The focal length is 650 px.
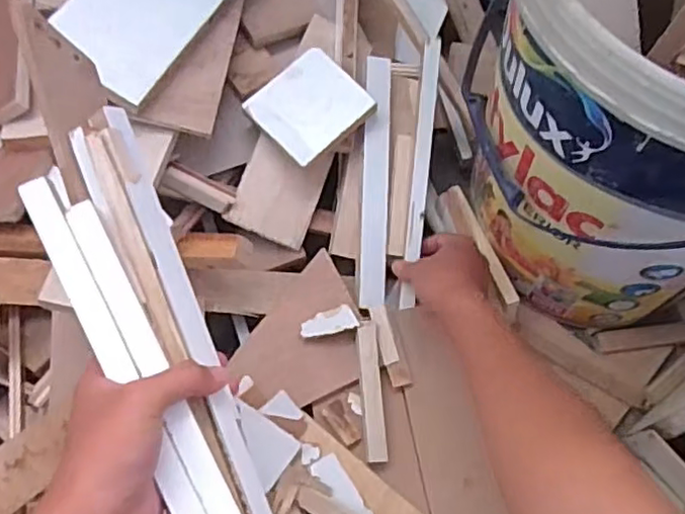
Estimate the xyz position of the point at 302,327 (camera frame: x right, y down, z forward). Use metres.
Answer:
(-0.037, 0.065, 0.609)

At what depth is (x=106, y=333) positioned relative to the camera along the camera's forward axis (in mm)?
377

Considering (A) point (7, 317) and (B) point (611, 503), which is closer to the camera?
(B) point (611, 503)

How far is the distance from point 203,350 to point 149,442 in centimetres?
6.9

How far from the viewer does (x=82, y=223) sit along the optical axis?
1.263ft

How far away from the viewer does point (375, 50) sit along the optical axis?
73.1 centimetres

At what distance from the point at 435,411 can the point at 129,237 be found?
1.113 feet

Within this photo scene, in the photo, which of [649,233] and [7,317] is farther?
[7,317]

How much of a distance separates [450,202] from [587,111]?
263 mm

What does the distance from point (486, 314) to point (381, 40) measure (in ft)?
1.26

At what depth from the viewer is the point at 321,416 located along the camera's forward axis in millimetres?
591

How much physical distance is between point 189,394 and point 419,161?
0.36m

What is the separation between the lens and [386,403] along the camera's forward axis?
1.938 feet

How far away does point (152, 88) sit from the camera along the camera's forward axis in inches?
22.63

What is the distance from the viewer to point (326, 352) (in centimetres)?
60.8

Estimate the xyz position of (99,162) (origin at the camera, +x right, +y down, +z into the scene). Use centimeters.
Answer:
(-14.6, -5.8, 39.8)

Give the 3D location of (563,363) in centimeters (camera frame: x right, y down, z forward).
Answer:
(22.4, 10.8, 65.2)

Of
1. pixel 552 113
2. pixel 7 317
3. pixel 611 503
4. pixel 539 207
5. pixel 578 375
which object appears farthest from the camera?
pixel 578 375

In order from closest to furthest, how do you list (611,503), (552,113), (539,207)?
(611,503)
(552,113)
(539,207)

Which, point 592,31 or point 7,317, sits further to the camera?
point 7,317

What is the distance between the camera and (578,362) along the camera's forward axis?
2.129 ft

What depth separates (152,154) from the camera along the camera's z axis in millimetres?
581

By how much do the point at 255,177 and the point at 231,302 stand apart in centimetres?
12.2
